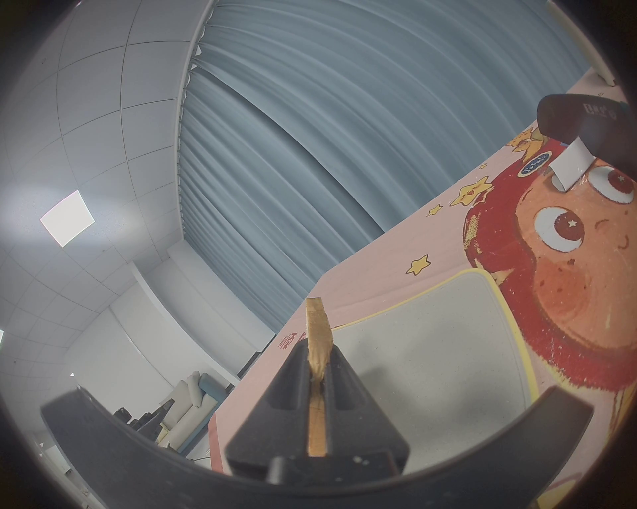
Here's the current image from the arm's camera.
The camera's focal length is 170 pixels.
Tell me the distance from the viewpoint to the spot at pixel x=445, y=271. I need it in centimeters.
15.4 cm

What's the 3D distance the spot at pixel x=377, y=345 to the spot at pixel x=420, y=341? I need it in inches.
1.9 in

